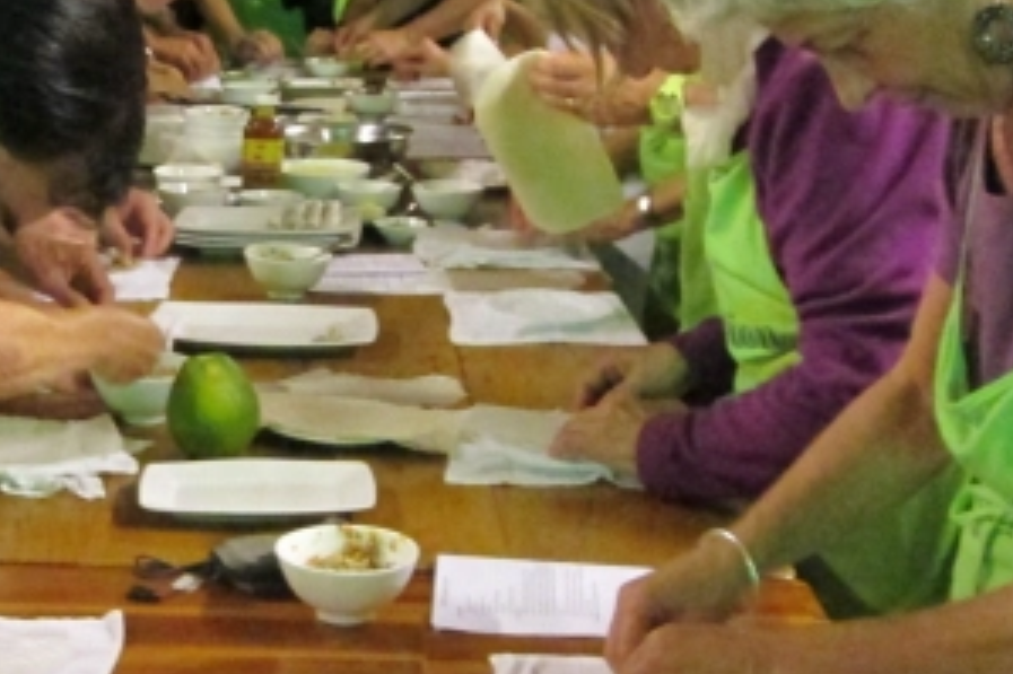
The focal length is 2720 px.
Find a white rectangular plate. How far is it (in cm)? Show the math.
Location: (255, 489)
Opposite edges: (140, 489), (374, 489)
Size in pixels = 374 - 140 = 234 px
Actual size ≈ 22.4 cm
Depth = focal length · actual size / size in pixels = 2720 · 22.4 / 234 = 260.4 cm
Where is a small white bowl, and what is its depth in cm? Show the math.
Location: (343, 584)
Opposite edges: (276, 560), (408, 574)
Size in pixels = √((408 - 276)² + (574 - 560)²) = 133 px
Actual size ≈ 11.3 cm
Depth = focal length · actual size / size in pixels = 2720 · 11.3 / 133 = 231.1 cm
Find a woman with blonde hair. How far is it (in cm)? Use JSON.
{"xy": [767, 228], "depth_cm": 263.9}
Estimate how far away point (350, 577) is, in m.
2.300
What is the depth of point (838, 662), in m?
2.078
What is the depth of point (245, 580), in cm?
240.4
